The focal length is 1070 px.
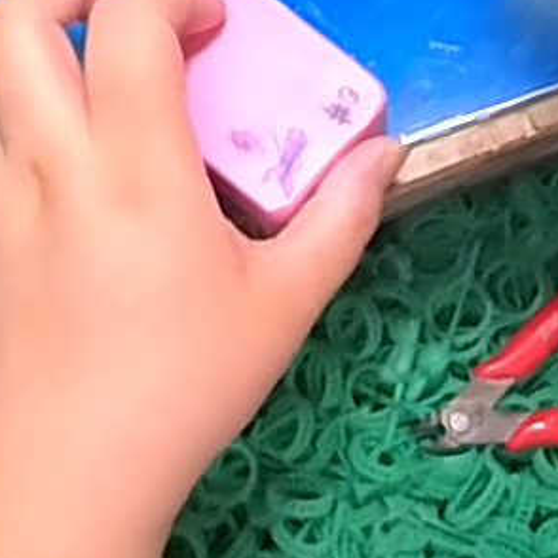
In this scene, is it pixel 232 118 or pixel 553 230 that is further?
pixel 553 230

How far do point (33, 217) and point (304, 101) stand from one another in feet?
0.242

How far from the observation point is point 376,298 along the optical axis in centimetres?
39.3

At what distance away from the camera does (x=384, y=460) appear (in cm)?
39.3

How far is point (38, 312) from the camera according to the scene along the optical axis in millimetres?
249

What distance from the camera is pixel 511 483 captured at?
0.388 m

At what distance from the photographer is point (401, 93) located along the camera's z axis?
0.296 m

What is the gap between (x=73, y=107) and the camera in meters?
0.254

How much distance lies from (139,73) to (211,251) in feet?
0.144

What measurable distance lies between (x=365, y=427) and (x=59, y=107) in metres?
0.190

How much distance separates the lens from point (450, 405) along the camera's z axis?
39.4 centimetres

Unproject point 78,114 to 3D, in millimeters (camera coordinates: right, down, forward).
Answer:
(-47, -39, 253)

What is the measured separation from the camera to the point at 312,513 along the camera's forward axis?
38.7 cm

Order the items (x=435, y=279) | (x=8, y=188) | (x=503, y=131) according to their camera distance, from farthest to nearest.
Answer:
(x=435, y=279) → (x=503, y=131) → (x=8, y=188)

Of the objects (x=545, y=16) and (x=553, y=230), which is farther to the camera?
(x=553, y=230)

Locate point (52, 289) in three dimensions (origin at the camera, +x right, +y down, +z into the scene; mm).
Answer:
(-51, 2, 248)

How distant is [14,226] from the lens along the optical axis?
253 millimetres

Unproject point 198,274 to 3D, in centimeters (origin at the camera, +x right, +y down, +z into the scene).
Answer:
(-1.8, -0.1, 24.7)

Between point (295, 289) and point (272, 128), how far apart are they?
4.4cm

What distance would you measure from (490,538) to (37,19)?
23.6cm

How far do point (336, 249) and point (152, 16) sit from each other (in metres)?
0.071

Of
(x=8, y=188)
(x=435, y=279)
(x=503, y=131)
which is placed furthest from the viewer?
(x=435, y=279)
